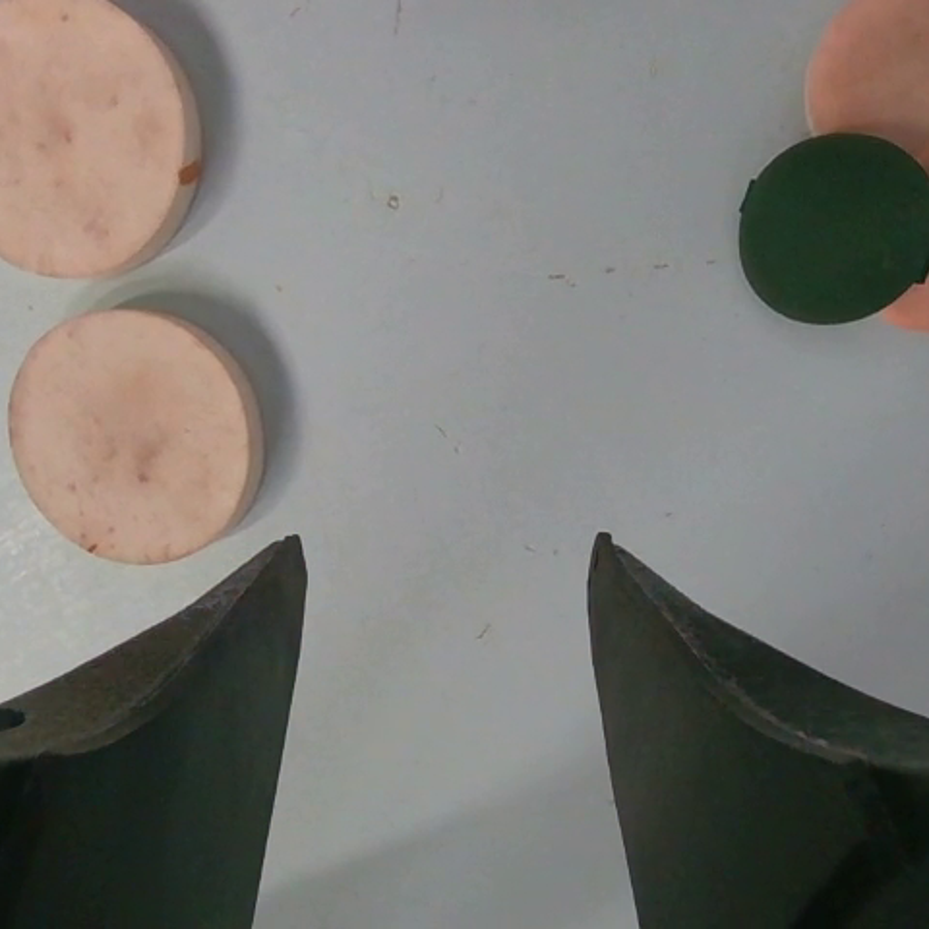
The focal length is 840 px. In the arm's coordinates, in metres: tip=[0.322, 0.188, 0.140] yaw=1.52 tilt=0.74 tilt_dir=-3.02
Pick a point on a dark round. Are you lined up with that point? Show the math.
Dark round: at (840, 208)
Going straight down, the gripper lands at: (506, 453)
Offset right in the picture ≈ 0.092 m
Offset up in the picture ≈ 0.074 m
Picture right, in the arm's axes = (cos(yaw), sin(yaw)) = (cos(1.52), sin(1.52)) = (0.051, 0.999)
Picture up, in the arm's axes = (-sin(yaw), cos(yaw)) = (-0.999, 0.051)
Move = offset right × picture right + offset up × picture up = 0.092 × (0.051, 0.999) + 0.074 × (-0.999, 0.051) = (-0.069, 0.096) m
New position = tip + move = (0.322, 0.188) + (-0.069, 0.096) = (0.253, 0.284) m
Distance to move = √((-0.069)² + 0.096²) = 0.118 m
Lined up (within 0.02 m)? 0.118 ≥ 0.02, so no
